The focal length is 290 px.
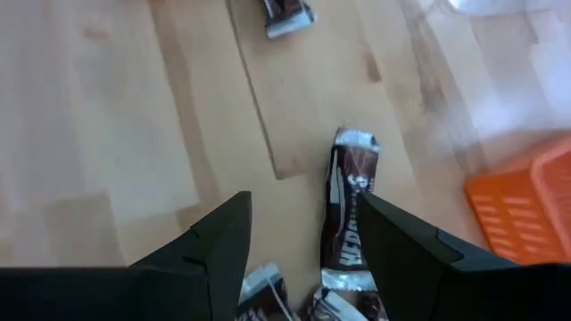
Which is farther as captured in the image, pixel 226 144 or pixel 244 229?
pixel 226 144

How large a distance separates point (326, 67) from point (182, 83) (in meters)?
0.088

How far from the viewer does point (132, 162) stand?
0.153 metres

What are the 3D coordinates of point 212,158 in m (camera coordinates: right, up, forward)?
(-0.040, 0.001, 0.162)

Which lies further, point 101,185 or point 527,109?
point 527,109

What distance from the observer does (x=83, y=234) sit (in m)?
0.143

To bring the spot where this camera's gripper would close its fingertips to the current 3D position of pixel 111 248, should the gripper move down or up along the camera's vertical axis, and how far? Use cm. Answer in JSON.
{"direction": "down", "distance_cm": 2.6}

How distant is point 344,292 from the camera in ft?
0.540

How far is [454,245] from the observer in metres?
0.068

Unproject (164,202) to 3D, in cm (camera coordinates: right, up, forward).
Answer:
(-6.3, -2.3, 15.3)

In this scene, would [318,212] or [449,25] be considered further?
[449,25]

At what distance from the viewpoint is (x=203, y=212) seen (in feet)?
0.513

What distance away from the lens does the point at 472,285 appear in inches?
2.10

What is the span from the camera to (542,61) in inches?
8.81

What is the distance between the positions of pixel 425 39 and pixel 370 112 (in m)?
0.073

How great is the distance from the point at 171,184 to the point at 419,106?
16.4 cm

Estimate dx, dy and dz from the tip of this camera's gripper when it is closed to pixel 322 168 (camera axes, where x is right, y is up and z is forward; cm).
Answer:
(1.2, 1.3, 6.5)

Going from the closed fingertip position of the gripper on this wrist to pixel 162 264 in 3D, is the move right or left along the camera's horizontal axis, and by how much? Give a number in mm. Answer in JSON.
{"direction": "left", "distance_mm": 35}

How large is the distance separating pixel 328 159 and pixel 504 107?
0.467 feet

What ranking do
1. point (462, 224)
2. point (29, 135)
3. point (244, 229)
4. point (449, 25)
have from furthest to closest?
point (449, 25)
point (462, 224)
point (29, 135)
point (244, 229)

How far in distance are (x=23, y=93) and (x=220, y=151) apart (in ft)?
0.339

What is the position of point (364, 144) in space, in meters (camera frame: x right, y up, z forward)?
(0.046, 0.008, 0.168)

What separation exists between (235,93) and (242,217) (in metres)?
0.103

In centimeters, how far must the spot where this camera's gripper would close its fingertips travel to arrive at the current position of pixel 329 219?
5.6

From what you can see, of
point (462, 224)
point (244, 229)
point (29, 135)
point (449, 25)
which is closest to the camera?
point (244, 229)

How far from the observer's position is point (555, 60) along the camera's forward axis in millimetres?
226

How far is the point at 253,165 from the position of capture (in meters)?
0.166
